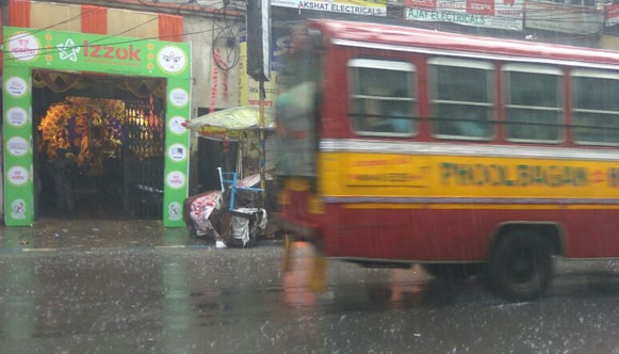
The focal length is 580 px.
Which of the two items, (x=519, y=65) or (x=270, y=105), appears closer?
(x=519, y=65)

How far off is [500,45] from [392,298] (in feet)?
10.4

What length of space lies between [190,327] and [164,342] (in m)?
0.50

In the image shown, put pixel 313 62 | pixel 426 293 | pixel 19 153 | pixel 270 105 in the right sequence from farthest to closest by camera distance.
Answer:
pixel 270 105 → pixel 19 153 → pixel 426 293 → pixel 313 62

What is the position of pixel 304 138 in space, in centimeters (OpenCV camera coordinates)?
(-6, -41, 612)

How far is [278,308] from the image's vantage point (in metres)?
6.47

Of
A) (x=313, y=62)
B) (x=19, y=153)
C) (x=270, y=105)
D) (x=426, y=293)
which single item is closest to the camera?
(x=313, y=62)

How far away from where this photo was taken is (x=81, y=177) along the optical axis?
18.2 meters

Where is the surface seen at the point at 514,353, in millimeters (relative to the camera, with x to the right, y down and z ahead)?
(1773, 1529, 5011)

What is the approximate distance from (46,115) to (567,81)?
14.2 metres

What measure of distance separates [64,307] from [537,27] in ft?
51.7

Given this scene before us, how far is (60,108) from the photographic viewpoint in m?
16.6

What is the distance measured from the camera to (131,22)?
13913 millimetres

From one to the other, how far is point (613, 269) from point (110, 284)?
296 inches

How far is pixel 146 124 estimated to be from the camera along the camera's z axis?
14982 millimetres

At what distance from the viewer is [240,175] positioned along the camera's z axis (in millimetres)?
14293

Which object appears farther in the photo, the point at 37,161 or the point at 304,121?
the point at 37,161

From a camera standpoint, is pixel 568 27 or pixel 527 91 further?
pixel 568 27

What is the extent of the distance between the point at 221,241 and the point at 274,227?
1.15 metres

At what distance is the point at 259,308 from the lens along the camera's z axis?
6.49 metres

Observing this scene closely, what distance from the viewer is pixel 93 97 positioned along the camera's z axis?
15.8 metres

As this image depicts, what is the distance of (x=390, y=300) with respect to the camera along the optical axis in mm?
6898

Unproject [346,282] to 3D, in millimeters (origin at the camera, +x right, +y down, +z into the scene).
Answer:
(505, 1419, 7869)
